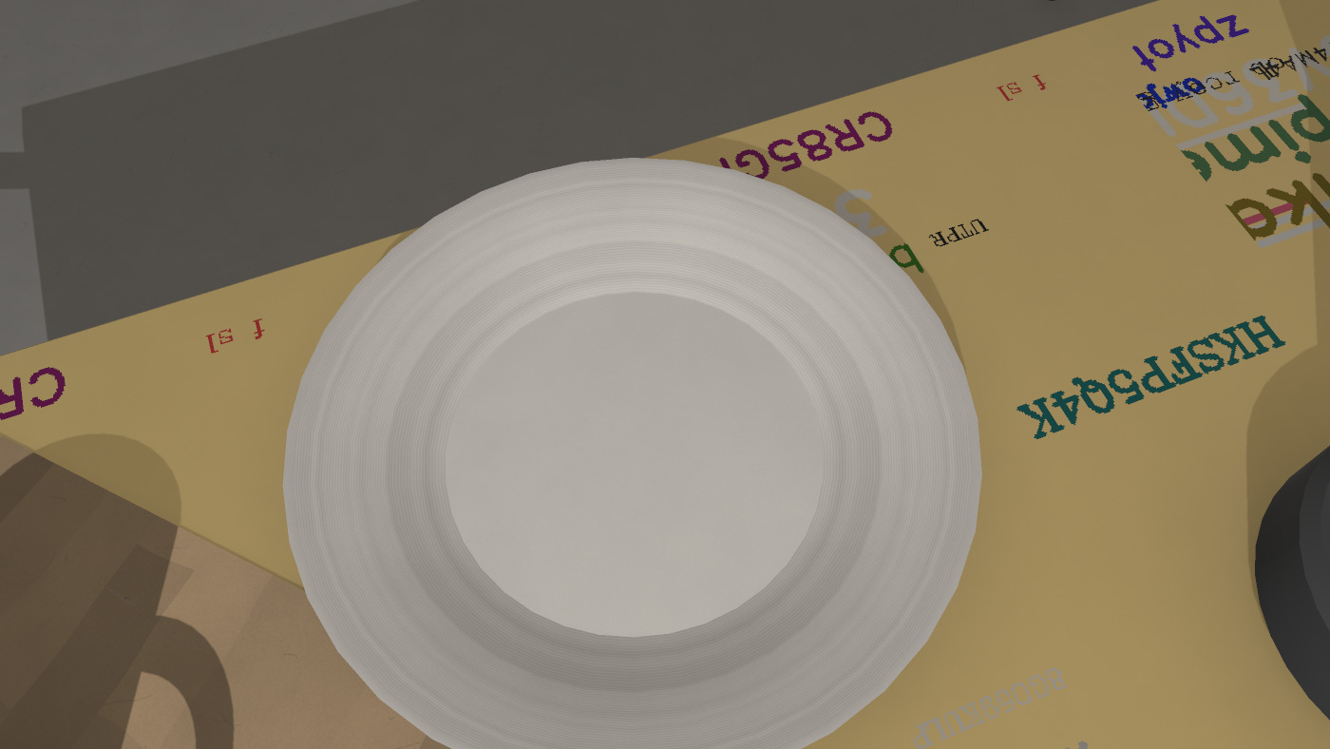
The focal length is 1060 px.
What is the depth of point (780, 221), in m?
0.380
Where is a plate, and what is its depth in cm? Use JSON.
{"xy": [632, 466], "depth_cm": 35.0}
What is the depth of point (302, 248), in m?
1.444
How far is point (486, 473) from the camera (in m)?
0.349
